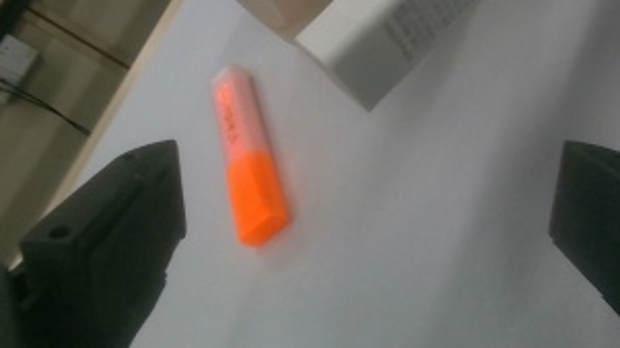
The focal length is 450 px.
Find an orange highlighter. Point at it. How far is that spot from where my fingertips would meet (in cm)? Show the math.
Where the fingertips would meet: pixel (360, 163), depth: about 11.4 cm
Orange highlighter: pixel (258, 204), depth: about 19.6 cm
Ahead = object depth - fingertip depth = 19.6 - 11.4 = 8.2 cm
Right of the fingertips: about -3.7 cm
Down from the fingertips: about 2.3 cm
Distance = sqrt(ahead^2 + right^2 + down^2) = sqrt(8.2^2 + (-3.7)^2 + 2.3^2) = 9.3 cm
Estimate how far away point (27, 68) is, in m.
1.242
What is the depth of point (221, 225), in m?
0.227
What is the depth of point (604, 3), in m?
0.149
